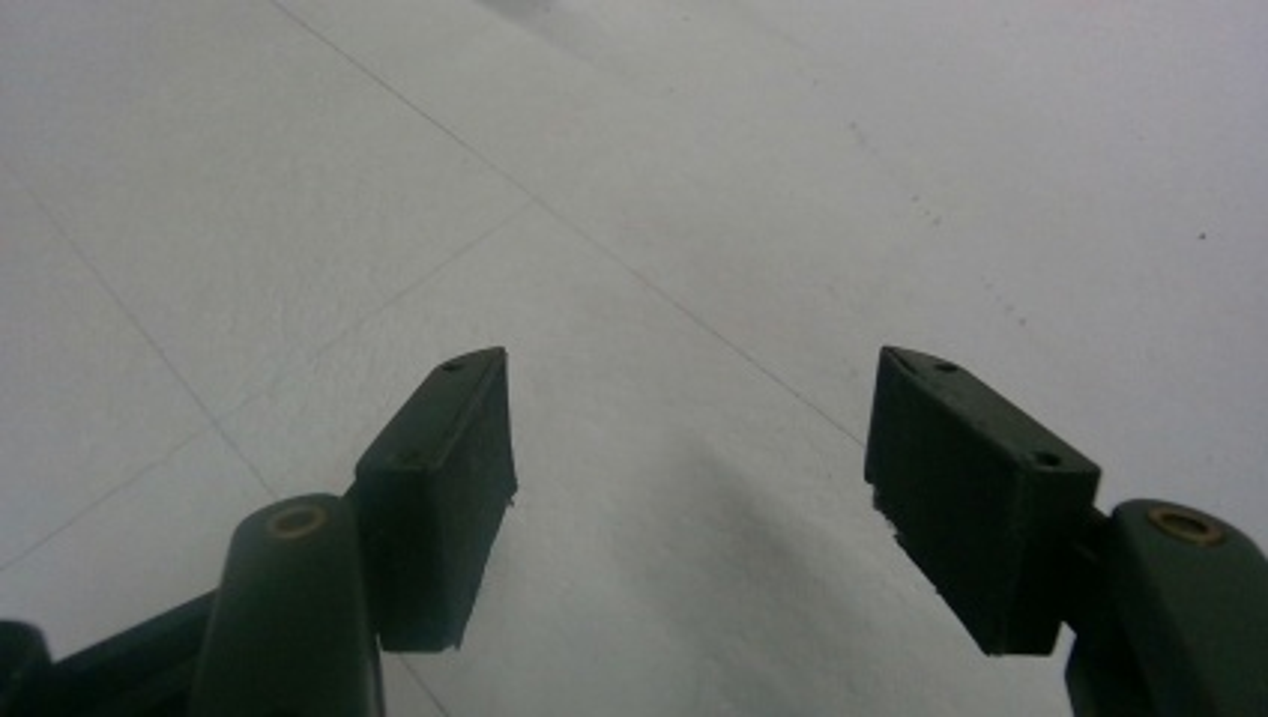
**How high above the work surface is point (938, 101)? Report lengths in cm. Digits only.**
0.0

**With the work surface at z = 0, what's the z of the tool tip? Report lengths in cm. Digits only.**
3.2

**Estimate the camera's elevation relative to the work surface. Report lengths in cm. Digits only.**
13.2

